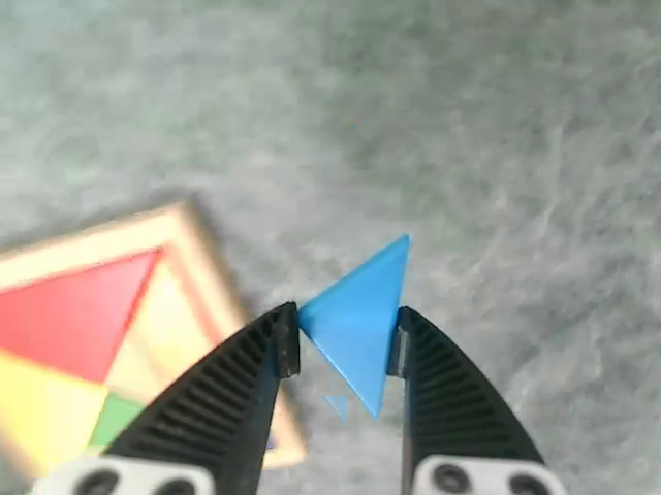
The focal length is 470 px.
From the smooth blue triangle at <357, 309> to the surface at <71, 299> it is 0.104 m.
In the comparison between the surface at <331, 369> and the smooth blue triangle at <357, 309>, the closer to the camera is the smooth blue triangle at <357, 309>.
From the camera's viewpoint, the closer of the surface at <329, 194> and the surface at <136, 387> is the surface at <329, 194>.
The camera sees the surface at <104, 177> at a depth of 0.150 m.
The distance separating the surface at <211, 419> and the surface at <329, 194> is roughly 0.083 m.
